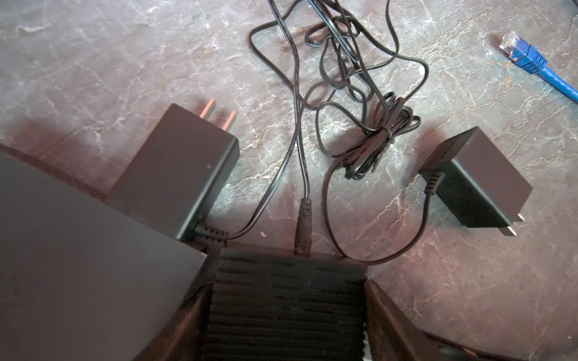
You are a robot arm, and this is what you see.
What distance lies between the large dark flat box at 77,250 and the tips of the gripper?
Answer:
3.3 inches.
How far into the scene is the black ribbed switch at 288,316, counting from the camera?
Answer:
3.1 inches.
